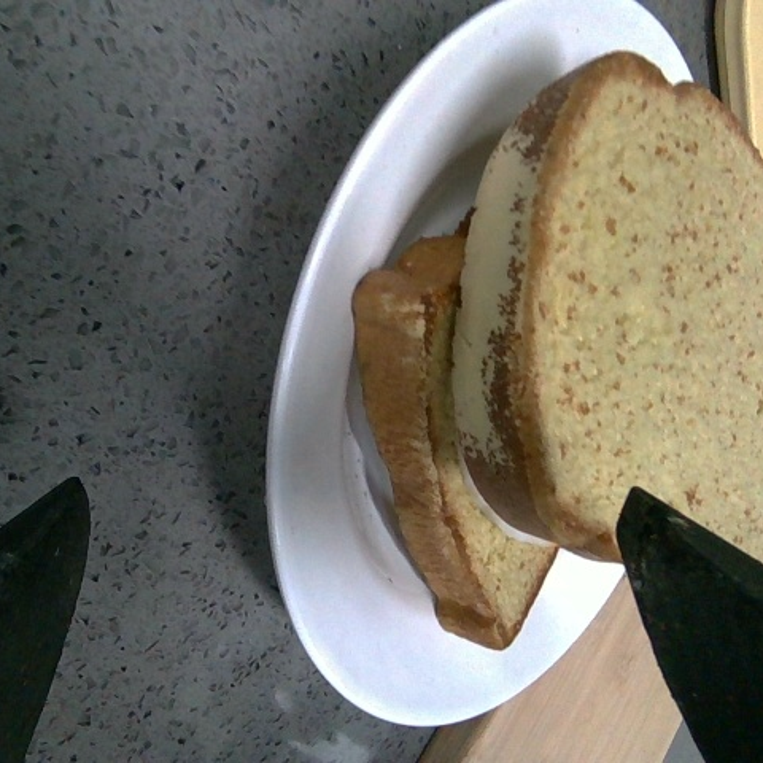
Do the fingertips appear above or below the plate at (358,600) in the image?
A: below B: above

B

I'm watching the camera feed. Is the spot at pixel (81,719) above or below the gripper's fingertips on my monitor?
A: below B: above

A

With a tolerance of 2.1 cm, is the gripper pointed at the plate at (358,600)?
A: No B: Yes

A

